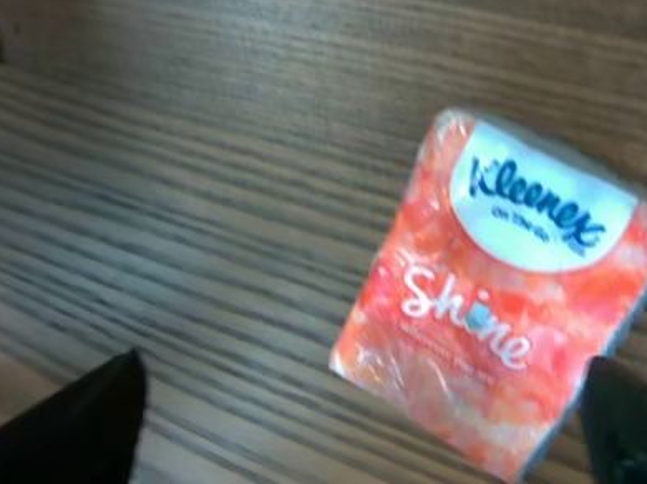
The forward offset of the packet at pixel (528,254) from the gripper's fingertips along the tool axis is 0.026 metres.
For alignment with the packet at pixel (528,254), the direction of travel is right.
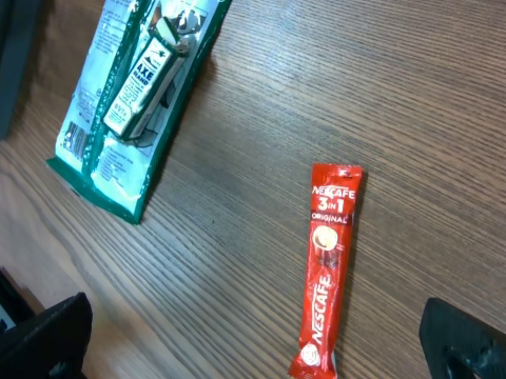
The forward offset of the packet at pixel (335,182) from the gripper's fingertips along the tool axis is 0.138 metres.
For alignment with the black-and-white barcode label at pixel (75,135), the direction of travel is left.
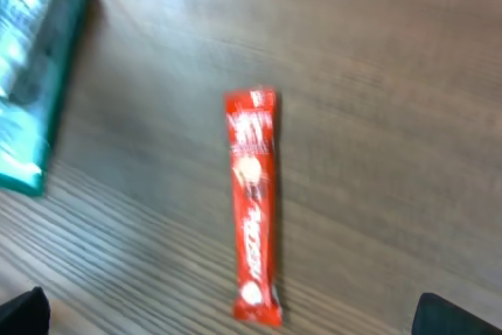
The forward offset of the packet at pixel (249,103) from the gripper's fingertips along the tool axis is 0.167 metres.
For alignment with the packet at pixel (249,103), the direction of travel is right.
